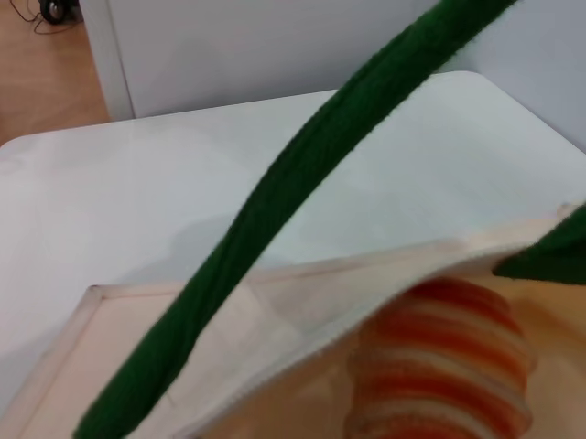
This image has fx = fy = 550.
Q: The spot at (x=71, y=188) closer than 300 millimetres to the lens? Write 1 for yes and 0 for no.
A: 0
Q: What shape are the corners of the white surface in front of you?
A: Rounded.
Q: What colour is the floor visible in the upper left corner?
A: Orange-brown.
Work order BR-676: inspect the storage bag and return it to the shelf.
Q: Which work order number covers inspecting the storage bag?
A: BR-676.
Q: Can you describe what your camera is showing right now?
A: A pale container or bag with a thick, dark green cord-like strap rests on a smooth white surface. Inside it is a rounded, ridged object with orange and pale stripes. Behind the white surface is a light grey panel, with a patch of brown floor and some dark cable at the upper left.
